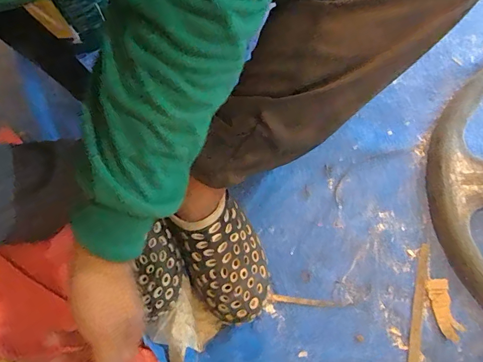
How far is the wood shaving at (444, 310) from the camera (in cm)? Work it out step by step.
Edges: (433, 278), (457, 342)
Physical size ≈ 9.3 cm
Size in pixels = √((457 − 433)² + (342 − 278)²) = 68 px
Focal length ≈ 380 px
Distance from the camera = focal length × physical size ÷ size in pixels = 380 × 9.3 ÷ 68 = 52.0 cm
